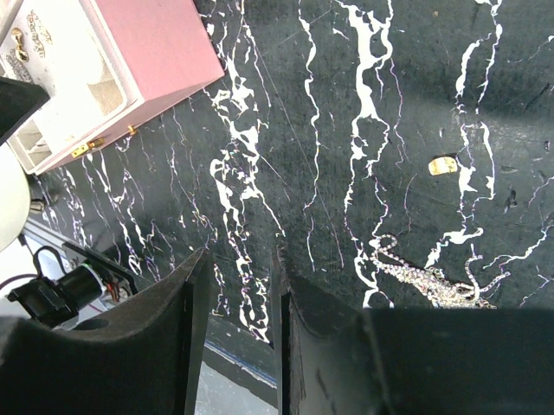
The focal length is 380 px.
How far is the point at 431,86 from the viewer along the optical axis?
0.205 metres

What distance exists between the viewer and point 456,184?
222mm

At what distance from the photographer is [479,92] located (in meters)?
0.195

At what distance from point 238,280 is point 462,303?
21.7cm

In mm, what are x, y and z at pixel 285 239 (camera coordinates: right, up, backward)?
(7, -28, -326)

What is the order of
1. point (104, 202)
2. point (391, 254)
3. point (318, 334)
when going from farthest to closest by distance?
point (104, 202) → point (391, 254) → point (318, 334)

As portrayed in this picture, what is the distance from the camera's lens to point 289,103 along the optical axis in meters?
0.260

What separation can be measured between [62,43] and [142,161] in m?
0.161

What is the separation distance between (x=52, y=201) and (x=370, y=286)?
1.768ft

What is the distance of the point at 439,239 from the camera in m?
0.245

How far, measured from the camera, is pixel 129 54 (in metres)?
0.218

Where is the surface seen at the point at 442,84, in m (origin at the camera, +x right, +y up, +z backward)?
(0.087, 0.065, -0.202)

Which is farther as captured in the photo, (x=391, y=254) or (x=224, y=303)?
(x=224, y=303)

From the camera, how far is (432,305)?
0.270 metres

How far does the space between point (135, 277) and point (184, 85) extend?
383 millimetres

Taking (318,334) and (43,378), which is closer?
(43,378)

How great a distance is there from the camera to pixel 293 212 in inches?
12.02

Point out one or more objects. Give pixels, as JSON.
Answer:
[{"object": "gold ring", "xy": [443, 164]}]
